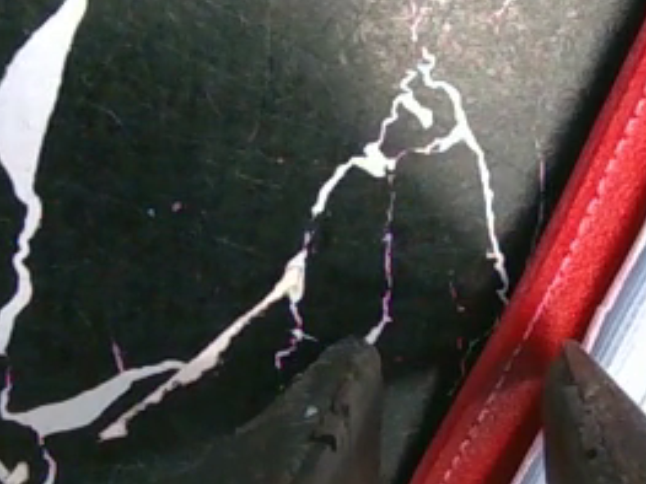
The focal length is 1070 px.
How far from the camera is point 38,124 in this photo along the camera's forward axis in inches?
4.92

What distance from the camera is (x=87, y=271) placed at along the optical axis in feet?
0.444

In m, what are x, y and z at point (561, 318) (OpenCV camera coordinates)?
(0.034, 0.011, 0.148)

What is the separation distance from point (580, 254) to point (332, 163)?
37mm

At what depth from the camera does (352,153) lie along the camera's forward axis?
0.444 ft

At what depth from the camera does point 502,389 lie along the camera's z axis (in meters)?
0.154

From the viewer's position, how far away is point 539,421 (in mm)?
158

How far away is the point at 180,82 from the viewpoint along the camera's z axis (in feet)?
0.413

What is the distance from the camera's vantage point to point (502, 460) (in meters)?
0.160

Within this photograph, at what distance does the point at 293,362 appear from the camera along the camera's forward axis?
14.9 centimetres

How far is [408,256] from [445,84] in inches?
0.98

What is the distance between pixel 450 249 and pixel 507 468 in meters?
0.038

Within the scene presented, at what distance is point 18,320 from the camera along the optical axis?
136 millimetres

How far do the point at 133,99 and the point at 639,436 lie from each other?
6.8 centimetres

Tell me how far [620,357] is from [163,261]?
0.207 ft

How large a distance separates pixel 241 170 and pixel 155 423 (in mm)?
39

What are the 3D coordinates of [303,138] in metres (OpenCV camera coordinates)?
(-0.002, -0.013, 0.133)

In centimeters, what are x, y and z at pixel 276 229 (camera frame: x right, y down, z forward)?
(-0.5, -0.2, 13.8)
